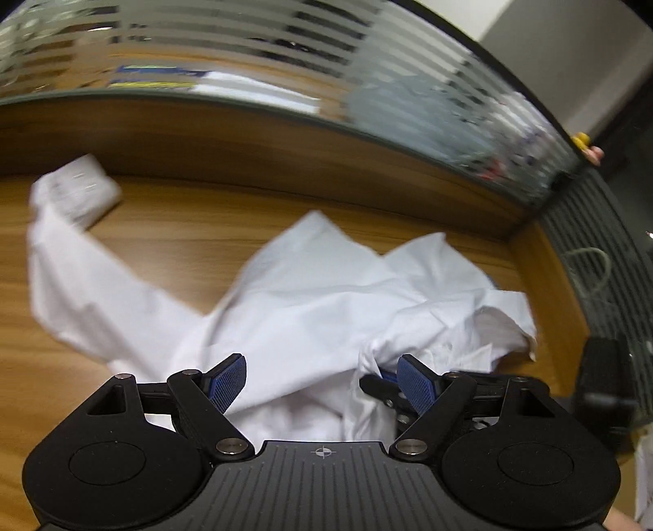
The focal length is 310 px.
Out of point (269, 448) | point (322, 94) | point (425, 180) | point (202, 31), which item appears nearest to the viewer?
point (269, 448)

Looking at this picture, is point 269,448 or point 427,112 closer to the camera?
point 269,448

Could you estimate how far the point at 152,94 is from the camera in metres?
0.28

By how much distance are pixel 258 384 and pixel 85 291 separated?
7.43 inches

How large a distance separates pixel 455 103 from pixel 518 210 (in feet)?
1.19

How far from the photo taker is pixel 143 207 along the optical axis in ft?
1.13

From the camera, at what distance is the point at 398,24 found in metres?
0.27

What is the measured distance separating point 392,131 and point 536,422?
443mm

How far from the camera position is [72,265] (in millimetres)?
222

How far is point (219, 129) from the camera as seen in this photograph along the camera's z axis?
34.7 centimetres

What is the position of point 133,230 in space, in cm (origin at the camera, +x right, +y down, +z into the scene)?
(-23.6, -6.4, 32.2)

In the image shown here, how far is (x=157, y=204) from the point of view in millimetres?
356

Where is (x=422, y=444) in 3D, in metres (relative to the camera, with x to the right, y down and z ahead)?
(0.022, 0.037, 0.062)

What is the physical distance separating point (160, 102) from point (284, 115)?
0.16 metres

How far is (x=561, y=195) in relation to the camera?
549mm

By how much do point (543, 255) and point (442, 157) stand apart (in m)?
0.38

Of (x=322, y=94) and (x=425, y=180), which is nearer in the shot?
(x=322, y=94)

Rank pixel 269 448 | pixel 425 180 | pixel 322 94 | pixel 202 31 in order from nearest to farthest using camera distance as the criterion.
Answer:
pixel 269 448 → pixel 202 31 → pixel 322 94 → pixel 425 180

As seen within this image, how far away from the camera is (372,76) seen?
0.33m

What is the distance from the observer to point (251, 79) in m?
0.31

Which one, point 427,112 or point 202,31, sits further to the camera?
point 427,112

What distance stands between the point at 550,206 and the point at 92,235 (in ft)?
2.90

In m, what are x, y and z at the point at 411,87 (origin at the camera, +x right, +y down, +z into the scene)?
(0.118, -0.270, 0.350)
